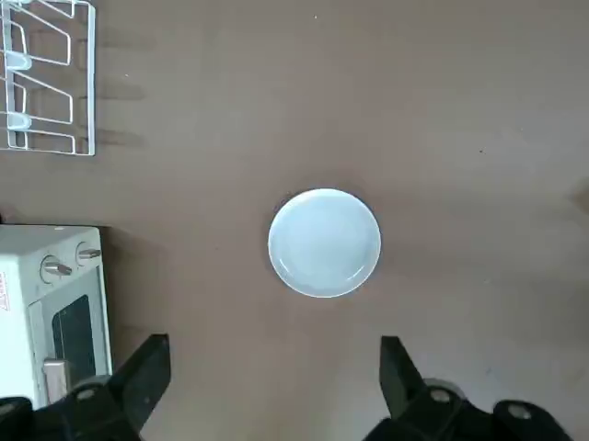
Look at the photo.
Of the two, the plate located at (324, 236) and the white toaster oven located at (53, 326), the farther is the plate.
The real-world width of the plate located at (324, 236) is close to 185 mm.
